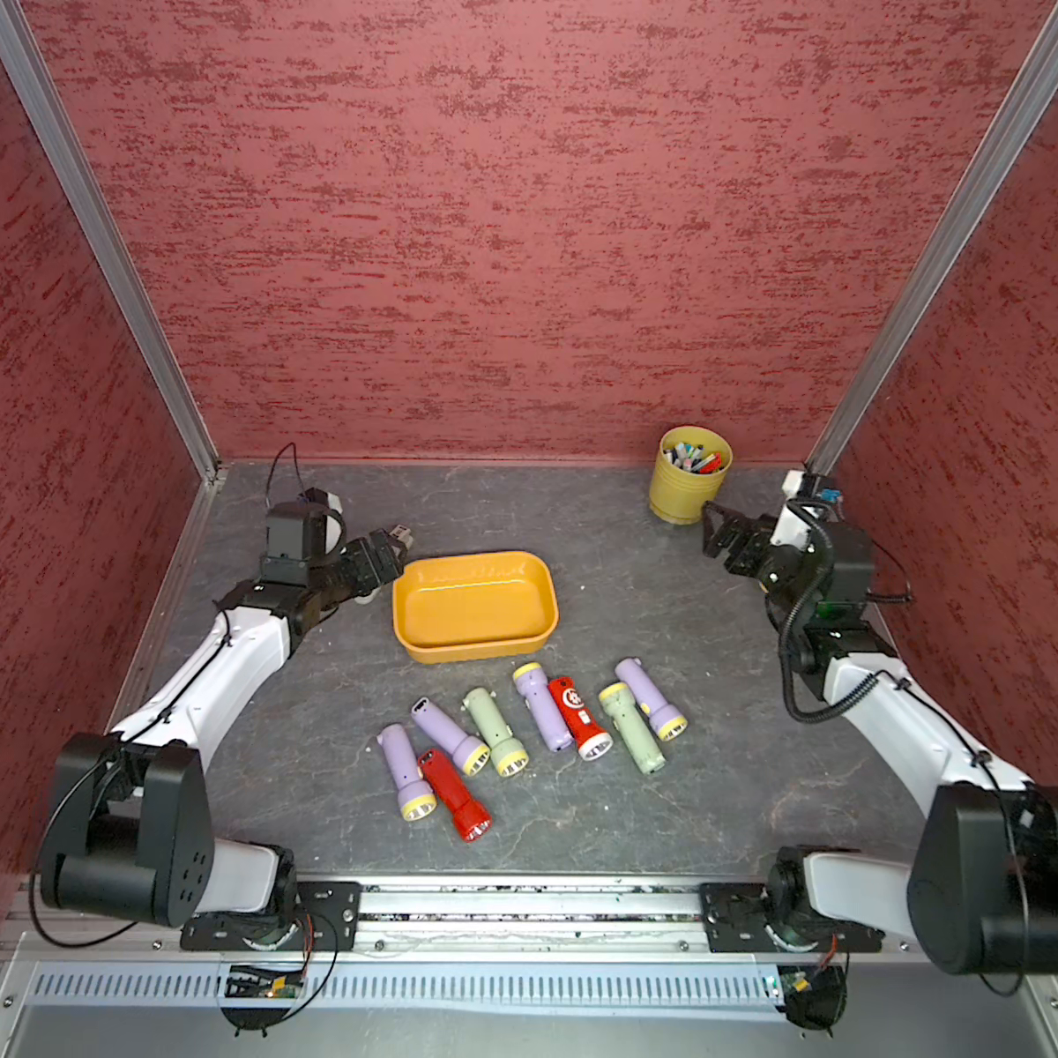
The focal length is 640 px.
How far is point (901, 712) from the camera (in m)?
0.528
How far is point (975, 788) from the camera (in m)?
0.446
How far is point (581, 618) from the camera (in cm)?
102.5
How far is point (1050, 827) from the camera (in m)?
0.425
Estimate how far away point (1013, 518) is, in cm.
81.7
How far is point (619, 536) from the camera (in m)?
1.128
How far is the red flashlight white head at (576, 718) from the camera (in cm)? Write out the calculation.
Edges: (549, 679), (603, 756)
Physical size ~ 12.6 cm
Apparent size = sqrt((603 - 549)**2 + (756 - 679)**2) = 94 px
Distance from the camera = focal length * physical size / apparent size = 640 * 12.6 / 94 = 85.8 cm
